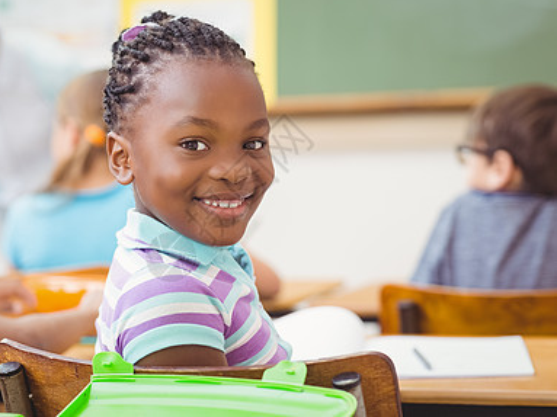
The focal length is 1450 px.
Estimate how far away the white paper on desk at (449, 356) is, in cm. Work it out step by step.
Edges: (365, 348), (528, 349)
True size ≈ 15.9 cm
Size in pixels = √((528 − 365)² + (349 − 348)²) = 163 px
Depth = focal length × true size / size in pixels = 1450 × 15.9 / 163 = 141.4 cm
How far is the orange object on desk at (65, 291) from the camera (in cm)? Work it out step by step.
Edges: (24, 282), (105, 282)
True size ≈ 9.3 cm
Size in pixels = 105 − 24 = 81 px
Depth = focal length × true size / size in pixels = 1450 × 9.3 / 81 = 166.5 cm
